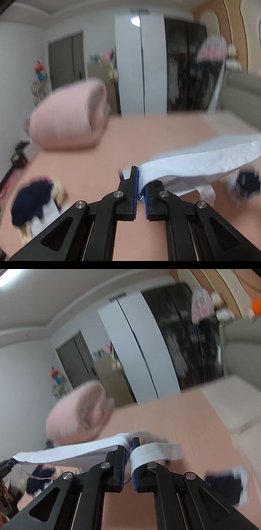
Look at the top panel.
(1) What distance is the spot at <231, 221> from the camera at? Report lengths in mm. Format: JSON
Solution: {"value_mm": 280}
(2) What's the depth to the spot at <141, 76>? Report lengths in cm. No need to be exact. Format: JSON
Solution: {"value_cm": 182}
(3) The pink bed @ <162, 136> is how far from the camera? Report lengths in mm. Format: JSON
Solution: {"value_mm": 938}
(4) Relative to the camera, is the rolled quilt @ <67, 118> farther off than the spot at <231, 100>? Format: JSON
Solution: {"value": false}
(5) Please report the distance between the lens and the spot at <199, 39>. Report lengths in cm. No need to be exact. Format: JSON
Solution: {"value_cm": 151}
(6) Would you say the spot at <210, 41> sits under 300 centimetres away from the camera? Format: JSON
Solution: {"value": true}
